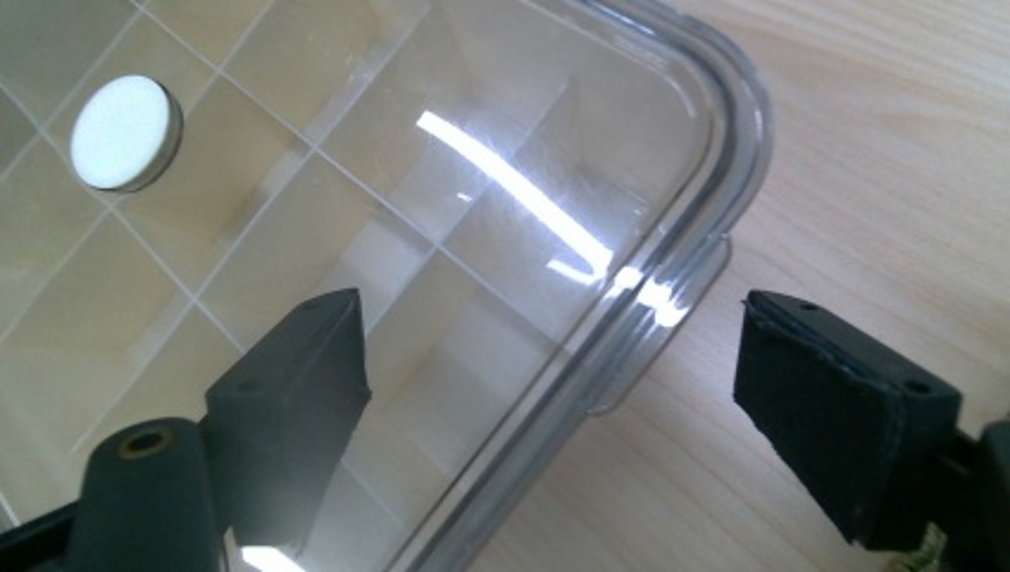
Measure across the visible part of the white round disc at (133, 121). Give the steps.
Actual span ≈ 3.4 cm
Endpoints: (100, 188), (154, 80)
Span in the image = √((154 - 100)² + (188 - 80)²) = 121 px
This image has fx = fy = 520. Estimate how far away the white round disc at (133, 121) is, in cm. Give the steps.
Distance = focal length × actual span / span in the image = 520 × 3.4 / 121 = 14.6 cm
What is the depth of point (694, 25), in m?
0.110
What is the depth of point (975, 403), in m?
0.150
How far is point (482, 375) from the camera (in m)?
0.185
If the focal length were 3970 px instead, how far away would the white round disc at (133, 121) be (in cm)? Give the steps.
Distance = focal length × actual span / span in the image = 3970 × 3.4 / 121 = 111.6 cm
